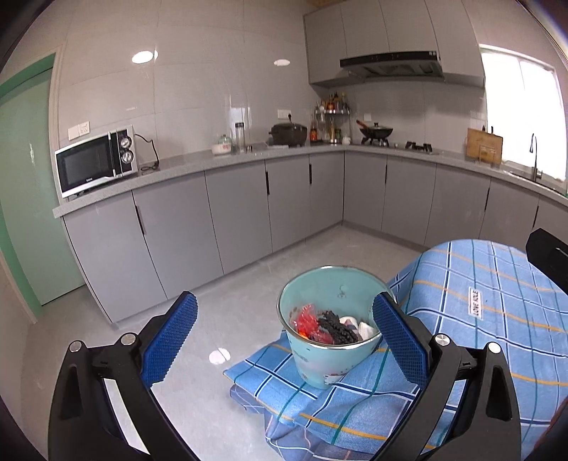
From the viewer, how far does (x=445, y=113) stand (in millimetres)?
1348

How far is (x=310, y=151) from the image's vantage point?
148.3cm

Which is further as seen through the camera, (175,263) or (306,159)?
(306,159)

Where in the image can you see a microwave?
(94, 161)

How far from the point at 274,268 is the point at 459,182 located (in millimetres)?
1458

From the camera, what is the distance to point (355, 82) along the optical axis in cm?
181.7

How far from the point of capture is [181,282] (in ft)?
3.752

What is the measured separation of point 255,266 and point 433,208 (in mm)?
1390

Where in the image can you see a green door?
[25, 199]

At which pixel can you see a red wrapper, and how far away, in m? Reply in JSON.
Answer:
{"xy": [307, 321], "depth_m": 0.447}

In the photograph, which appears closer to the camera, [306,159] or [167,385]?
[167,385]

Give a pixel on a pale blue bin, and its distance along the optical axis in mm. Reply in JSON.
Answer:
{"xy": [328, 358], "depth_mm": 310}

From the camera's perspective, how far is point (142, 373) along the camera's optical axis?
0.171 feet

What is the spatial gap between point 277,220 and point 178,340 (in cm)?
142.8

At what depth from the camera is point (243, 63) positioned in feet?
4.729

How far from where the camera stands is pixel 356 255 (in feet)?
5.316

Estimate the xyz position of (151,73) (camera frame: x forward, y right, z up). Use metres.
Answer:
(1.026, -0.947, 1.142)

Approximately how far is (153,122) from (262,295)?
140.5cm

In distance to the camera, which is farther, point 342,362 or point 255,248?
point 255,248

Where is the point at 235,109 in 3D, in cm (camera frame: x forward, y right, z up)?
(158.3, -40.1, 102.6)

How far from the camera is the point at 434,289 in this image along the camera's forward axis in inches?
13.33

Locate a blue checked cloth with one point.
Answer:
(497, 312)
